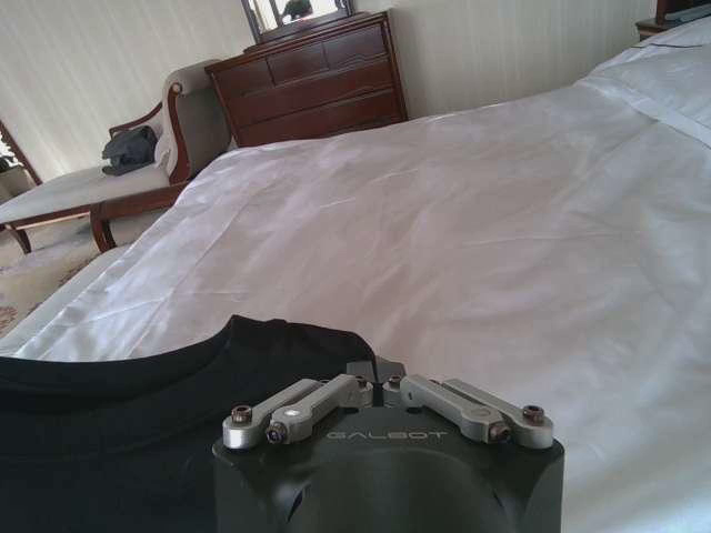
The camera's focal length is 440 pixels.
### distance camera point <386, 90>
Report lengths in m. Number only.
2.63

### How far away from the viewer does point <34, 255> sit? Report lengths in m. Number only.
3.28

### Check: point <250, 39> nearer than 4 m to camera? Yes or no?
yes

